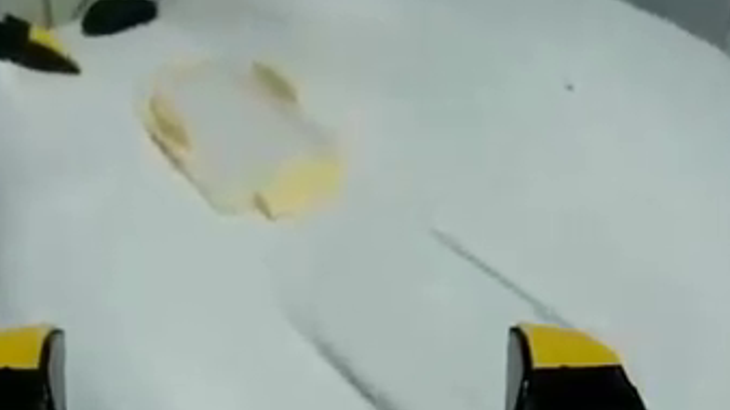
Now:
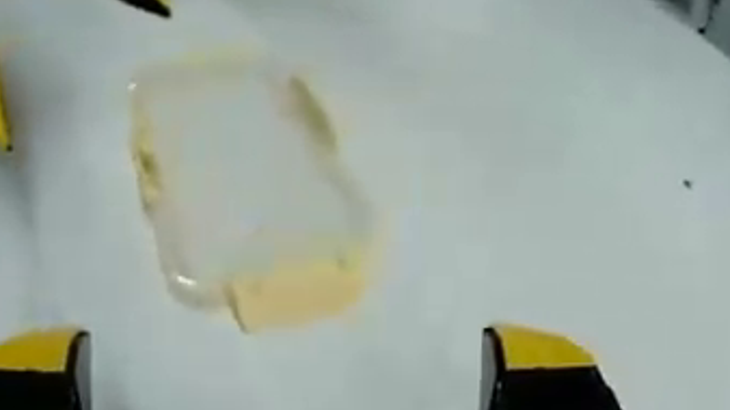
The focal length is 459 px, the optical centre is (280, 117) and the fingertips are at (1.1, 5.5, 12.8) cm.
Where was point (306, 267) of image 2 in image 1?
[298, 174]
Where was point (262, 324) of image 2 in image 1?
[281, 211]
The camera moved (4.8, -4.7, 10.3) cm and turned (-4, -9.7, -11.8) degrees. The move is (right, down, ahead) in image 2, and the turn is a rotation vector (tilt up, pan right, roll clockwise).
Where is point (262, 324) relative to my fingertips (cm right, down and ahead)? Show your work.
Match in image 1: (281, 211)
Lens distortion: too large to triangulate
Estimated depth ≈ 18.7 cm
Right of the camera ≈ -0.8 cm
Down from the camera ≈ 9.1 cm
Offset = (right, down, depth) − fingertips = (-0.8, 9.1, 18.7) − (1.1, 5.5, 12.8) = (-1.9, 3.6, 5.9) cm
Between the fingers? no
